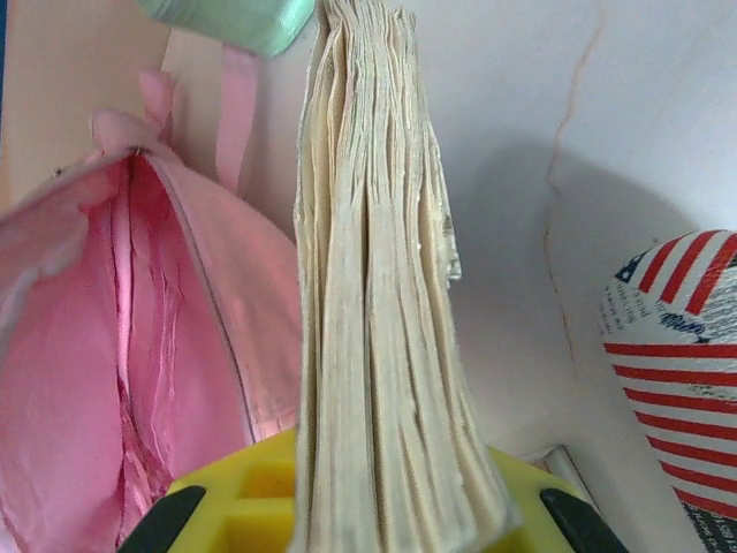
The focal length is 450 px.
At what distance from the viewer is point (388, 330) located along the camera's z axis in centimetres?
6.5

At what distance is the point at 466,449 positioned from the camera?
6.2 centimetres

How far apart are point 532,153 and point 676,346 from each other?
0.100 metres

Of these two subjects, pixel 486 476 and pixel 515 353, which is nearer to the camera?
pixel 486 476

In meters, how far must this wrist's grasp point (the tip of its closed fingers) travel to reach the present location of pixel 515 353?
0.135

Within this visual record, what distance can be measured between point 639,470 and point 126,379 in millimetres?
342

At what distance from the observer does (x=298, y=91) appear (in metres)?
0.318

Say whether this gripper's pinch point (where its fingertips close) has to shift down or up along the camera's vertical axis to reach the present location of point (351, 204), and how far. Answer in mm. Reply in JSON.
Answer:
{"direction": "up", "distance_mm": 45}

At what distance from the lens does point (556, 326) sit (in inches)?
7.70

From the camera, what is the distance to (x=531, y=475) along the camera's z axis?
68mm

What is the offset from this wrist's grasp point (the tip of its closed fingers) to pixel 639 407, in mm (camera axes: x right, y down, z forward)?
(93, 12, 60)

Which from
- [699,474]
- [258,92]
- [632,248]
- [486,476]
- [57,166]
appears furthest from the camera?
[57,166]

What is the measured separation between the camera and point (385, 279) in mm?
67

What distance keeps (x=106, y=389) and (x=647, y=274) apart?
1.186 feet

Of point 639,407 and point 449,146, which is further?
point 449,146

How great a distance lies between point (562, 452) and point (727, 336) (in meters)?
0.091

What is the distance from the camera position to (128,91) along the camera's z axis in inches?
20.78

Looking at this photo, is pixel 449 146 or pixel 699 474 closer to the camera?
pixel 699 474

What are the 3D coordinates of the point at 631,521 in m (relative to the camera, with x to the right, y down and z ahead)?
(0.106, 0.098, 0.177)

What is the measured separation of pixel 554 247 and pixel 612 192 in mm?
31

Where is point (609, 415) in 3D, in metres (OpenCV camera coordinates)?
(0.099, 0.057, 0.182)

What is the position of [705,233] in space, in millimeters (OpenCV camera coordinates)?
(111, -13, 145)

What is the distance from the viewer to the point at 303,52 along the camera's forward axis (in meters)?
0.311

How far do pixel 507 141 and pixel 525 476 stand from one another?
0.568ft

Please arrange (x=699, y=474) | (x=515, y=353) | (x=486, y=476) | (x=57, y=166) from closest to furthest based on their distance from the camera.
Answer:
(x=486, y=476) → (x=699, y=474) → (x=515, y=353) → (x=57, y=166)

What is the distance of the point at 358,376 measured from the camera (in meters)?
0.063

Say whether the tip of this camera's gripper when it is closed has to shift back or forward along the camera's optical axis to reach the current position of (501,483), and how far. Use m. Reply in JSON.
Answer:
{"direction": "back", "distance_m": 0.031}
